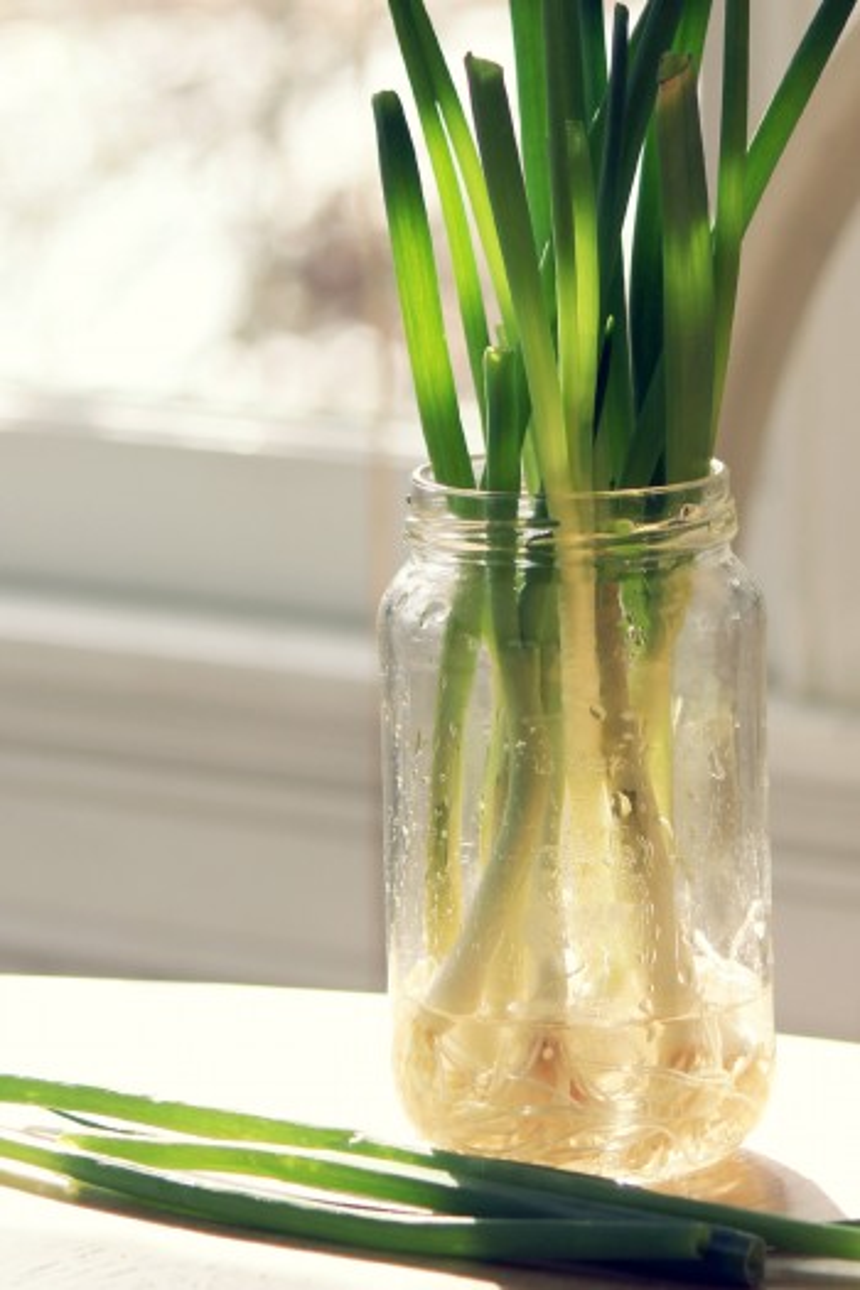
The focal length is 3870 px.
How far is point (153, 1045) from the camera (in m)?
0.856
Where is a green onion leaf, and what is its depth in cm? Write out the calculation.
Location: (522, 264)
Opposite edges: (482, 62), (561, 490)
Apparent size = sqrt((561 - 482)**2 + (490 - 62)**2) = 435 px
True size ~ 8.3 cm
Depth = focal length * true size / apparent size = 3870 * 8.3 / 435 = 73.8 cm
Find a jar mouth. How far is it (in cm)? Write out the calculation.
Location: (573, 522)
Opposite edges: (406, 522), (735, 517)
Apparent size = sqrt((735 - 406)**2 + (522 - 517)**2) = 329 px
True size ~ 6.4 cm
Depth = focal length * true size / apparent size = 3870 * 6.4 / 329 = 75.3 cm
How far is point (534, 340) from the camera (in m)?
0.745
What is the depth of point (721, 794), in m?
0.775
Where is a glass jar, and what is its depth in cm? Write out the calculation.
Location: (578, 829)
Opposite edges: (568, 500), (593, 1168)
Apparent size = sqrt((593 - 568)**2 + (1168 - 500)**2) = 668 px
True size ~ 13.2 cm
Depth = focal length * true size / apparent size = 3870 * 13.2 / 668 = 76.5 cm
